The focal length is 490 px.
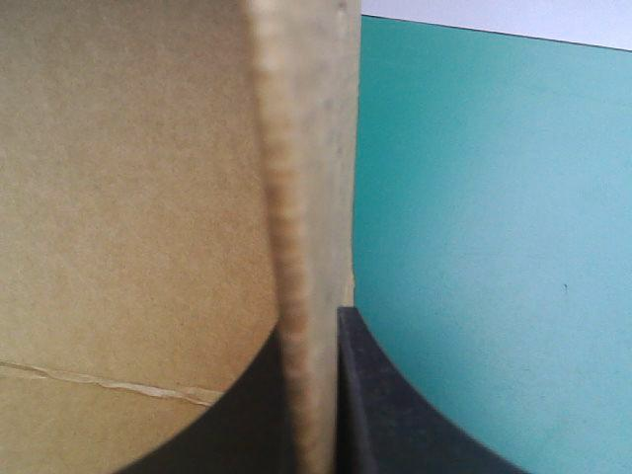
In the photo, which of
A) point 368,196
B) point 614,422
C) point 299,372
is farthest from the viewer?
point 368,196

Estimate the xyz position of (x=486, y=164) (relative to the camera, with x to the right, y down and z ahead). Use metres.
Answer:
(0.142, -0.041, 0.407)

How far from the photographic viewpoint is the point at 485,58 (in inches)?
17.58

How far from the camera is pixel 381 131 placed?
452 millimetres

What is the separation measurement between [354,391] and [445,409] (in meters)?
0.295

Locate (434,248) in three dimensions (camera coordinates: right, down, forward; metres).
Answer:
(0.096, 0.028, 0.393)

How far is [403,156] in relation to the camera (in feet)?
1.427

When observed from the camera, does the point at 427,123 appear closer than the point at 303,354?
No

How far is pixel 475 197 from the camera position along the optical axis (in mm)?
399

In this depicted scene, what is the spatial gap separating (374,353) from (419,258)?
307mm

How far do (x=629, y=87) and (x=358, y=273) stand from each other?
0.859 ft

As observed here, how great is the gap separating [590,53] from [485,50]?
8.5 cm

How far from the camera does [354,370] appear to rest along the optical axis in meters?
0.088

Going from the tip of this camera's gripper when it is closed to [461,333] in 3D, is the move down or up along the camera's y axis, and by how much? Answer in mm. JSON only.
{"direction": "down", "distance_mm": 56}

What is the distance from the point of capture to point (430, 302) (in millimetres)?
377

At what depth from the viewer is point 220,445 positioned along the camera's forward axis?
65mm

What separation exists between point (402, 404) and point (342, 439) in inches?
0.64

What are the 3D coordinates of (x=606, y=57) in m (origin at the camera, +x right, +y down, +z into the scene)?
(0.242, -0.130, 0.408)

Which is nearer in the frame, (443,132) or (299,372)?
(299,372)

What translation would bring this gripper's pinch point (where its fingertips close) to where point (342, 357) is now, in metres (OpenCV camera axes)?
(0.004, -0.005, -0.029)

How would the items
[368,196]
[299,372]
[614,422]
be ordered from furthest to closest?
[368,196] > [614,422] > [299,372]

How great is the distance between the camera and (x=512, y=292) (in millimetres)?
361

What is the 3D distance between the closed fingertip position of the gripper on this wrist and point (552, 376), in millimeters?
273

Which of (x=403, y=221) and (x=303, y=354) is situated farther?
(x=403, y=221)

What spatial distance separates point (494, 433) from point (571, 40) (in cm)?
32.5

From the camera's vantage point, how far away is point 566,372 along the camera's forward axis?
1.081ft

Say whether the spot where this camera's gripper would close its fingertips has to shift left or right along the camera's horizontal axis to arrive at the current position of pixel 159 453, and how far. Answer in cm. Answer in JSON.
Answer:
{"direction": "left", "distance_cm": 2.1}
